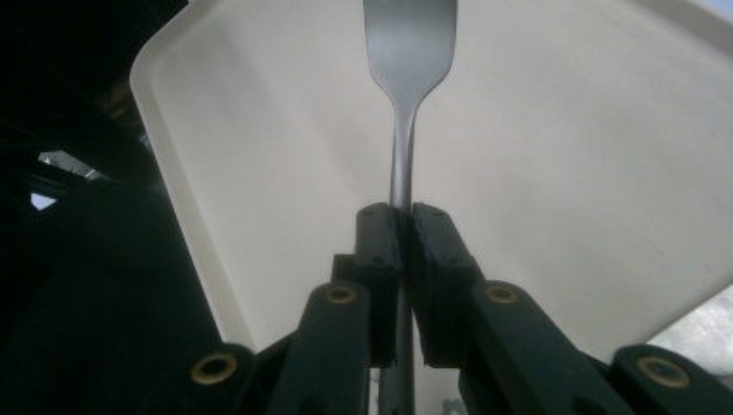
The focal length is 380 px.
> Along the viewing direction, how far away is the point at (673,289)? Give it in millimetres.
141 mm
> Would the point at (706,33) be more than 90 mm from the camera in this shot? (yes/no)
yes
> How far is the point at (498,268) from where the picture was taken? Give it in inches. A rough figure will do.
7 in
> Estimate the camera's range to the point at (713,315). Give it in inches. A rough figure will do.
5 in
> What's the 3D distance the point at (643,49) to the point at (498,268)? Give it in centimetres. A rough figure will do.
12 cm
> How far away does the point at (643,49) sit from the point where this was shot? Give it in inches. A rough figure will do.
7 in
